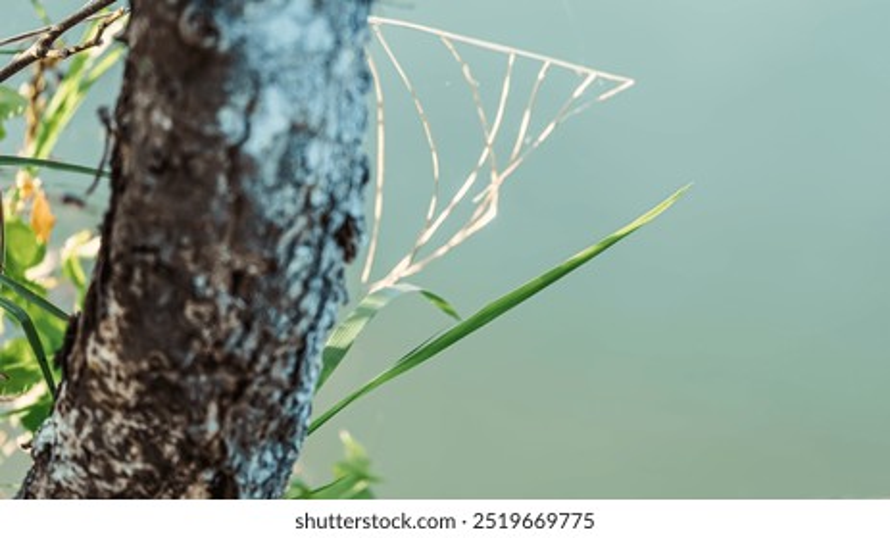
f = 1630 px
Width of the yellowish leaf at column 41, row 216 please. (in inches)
0.8 inches
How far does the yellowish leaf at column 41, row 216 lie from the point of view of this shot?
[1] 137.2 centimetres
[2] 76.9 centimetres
[1] 137.2 centimetres
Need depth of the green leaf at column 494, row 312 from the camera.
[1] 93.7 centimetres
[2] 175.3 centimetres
[1] 93.7 centimetres
